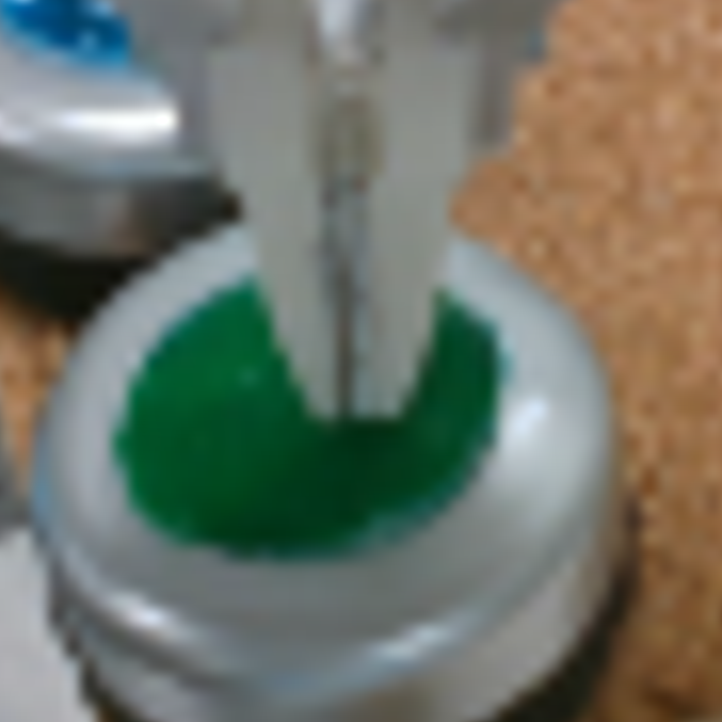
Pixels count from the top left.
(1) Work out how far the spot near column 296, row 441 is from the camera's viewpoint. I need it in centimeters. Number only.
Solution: 17.8
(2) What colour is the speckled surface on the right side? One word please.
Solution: Brown
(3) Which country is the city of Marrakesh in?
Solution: Marrakesh is in Morocco.
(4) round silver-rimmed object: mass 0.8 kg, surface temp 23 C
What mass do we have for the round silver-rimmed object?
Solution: 0.8 kg
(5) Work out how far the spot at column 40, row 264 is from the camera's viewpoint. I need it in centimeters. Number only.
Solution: 23.2
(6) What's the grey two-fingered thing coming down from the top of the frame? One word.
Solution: Gripper
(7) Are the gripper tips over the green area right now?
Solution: Yes, the tips are right over the green area.
